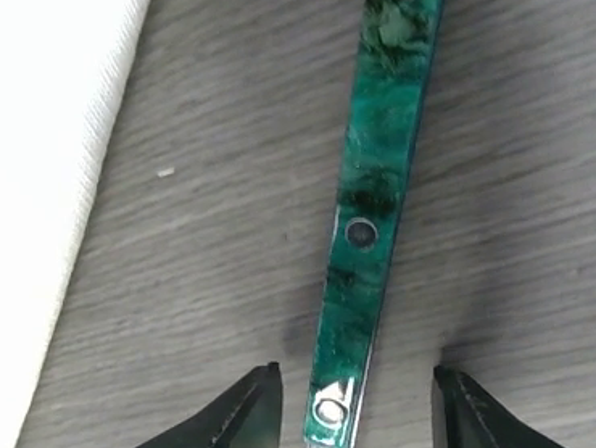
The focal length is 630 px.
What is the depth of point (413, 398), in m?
0.16
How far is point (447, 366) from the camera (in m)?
0.15
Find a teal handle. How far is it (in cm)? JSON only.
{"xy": [401, 13], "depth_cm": 10.2}
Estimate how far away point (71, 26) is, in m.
0.12
